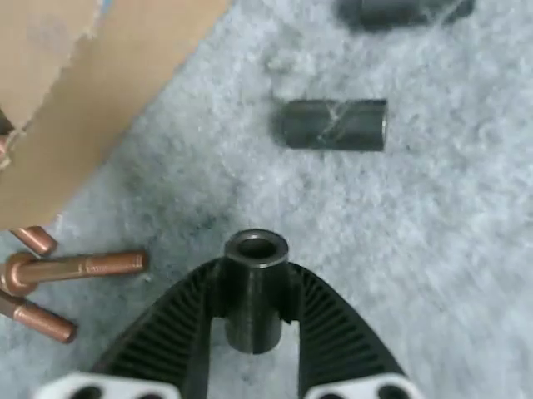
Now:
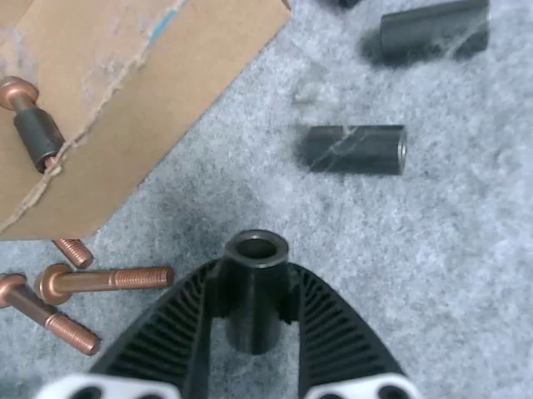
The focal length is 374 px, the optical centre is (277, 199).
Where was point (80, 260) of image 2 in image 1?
[43, 248]
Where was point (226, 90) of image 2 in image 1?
[190, 56]
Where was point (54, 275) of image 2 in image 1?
[16, 265]
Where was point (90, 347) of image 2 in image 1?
[66, 335]
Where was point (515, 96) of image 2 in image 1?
[498, 67]
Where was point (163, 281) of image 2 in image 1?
[139, 266]
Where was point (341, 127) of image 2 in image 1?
[322, 103]
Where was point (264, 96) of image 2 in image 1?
[233, 63]
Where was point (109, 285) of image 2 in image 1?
[80, 273]
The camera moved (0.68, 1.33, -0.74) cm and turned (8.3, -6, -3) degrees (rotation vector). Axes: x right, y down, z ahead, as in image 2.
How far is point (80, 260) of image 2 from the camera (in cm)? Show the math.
In image 1: (43, 248)
Lens distortion: small
Corrected for the turn = (43, 248) rotated by (-8.3, 6, 3) degrees = (86, 289)
Parallax in y = 289 - 260 = 29 px
Pixels from centre = 289 - 199 = 90 px
Depth = (focal length * move down - pixels from centre * move ahead) / parallax = (374 * 1.33 - 90 * (-0.74)) / 29 = (497.42 - (-66.6)) / 29 = 564.02 / 29 = 19.4 cm
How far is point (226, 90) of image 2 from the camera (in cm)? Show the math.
In image 1: (190, 56)
Lens distortion: small
Corrected for the turn = (190, 56) rotated by (-8.3, 6, 3) degrees = (239, 114)
Parallax in y = 114 - 90 = 24 px
Pixels from centre = 114 - 199 = -85 px
Depth = (focal length * move down - pixels from centre * move ahead) / parallax = (374 * 1.33 - (-85) * (-0.74)) / 24 = (497.42 - 62.9) / 24 = 434.52 / 24 = 18.1 cm
